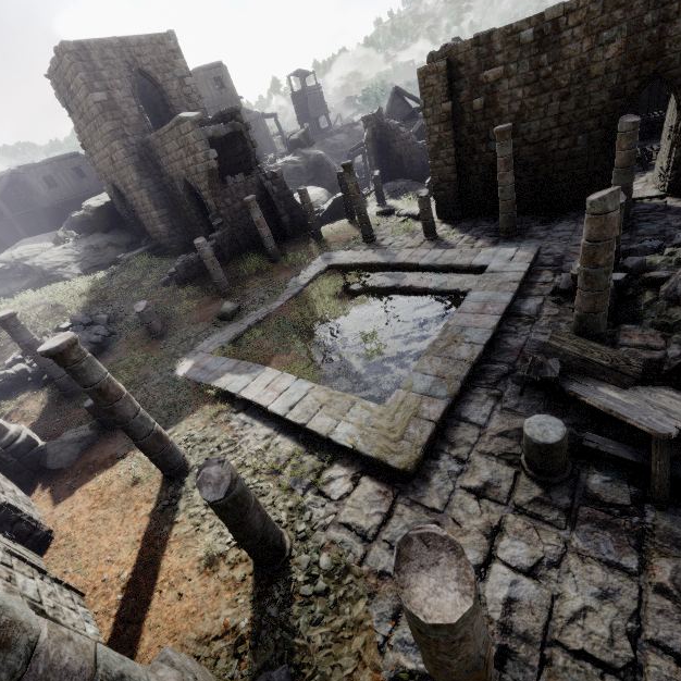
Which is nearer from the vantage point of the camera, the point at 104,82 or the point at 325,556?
the point at 325,556

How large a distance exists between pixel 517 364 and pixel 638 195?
11050mm

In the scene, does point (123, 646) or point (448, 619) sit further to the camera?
point (123, 646)

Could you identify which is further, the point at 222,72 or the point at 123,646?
the point at 222,72

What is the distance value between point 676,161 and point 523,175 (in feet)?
15.9

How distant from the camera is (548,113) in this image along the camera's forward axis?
522 inches

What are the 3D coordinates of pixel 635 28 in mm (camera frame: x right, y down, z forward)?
(9351, -9862, 10923)

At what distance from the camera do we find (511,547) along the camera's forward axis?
5047 mm

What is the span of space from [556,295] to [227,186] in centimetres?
1629

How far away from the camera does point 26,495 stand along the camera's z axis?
330 inches

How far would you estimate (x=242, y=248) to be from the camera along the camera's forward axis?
19.3 metres

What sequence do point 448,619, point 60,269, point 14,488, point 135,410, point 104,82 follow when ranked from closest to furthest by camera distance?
1. point 448,619
2. point 135,410
3. point 14,488
4. point 104,82
5. point 60,269

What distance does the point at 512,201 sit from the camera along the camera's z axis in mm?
13128

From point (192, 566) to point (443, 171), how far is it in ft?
57.5

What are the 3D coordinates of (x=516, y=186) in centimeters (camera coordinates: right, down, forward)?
(780, -683, 1536)

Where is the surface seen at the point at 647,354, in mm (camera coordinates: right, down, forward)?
(6266, 278, 7053)

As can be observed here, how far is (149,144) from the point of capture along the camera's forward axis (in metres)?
18.8

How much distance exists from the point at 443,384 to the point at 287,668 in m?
5.47

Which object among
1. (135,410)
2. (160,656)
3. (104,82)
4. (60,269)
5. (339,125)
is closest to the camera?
(160,656)

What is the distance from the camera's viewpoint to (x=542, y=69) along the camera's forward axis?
41.7ft

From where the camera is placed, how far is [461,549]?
2.17 meters

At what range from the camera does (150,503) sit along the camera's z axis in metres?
7.48

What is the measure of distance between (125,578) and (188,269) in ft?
45.8
